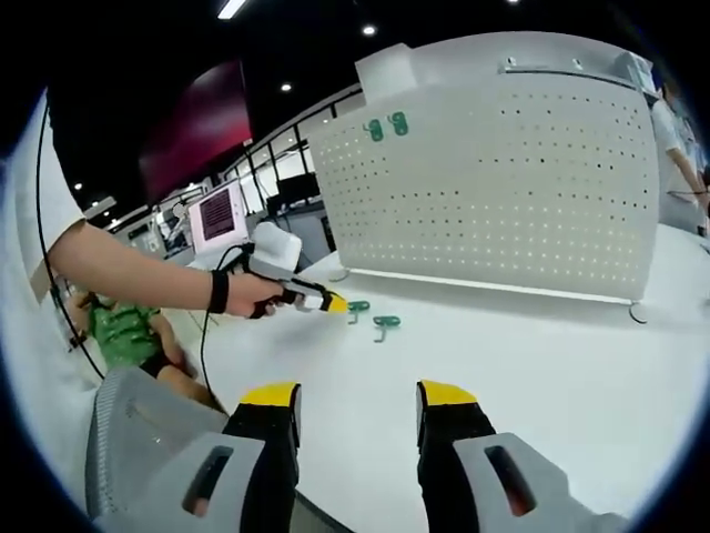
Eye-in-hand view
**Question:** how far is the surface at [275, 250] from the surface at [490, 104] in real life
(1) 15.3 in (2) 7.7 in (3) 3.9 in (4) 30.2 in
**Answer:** (1) 15.3 in

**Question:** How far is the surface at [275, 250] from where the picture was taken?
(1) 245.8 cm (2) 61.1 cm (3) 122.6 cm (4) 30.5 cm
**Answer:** (4) 30.5 cm

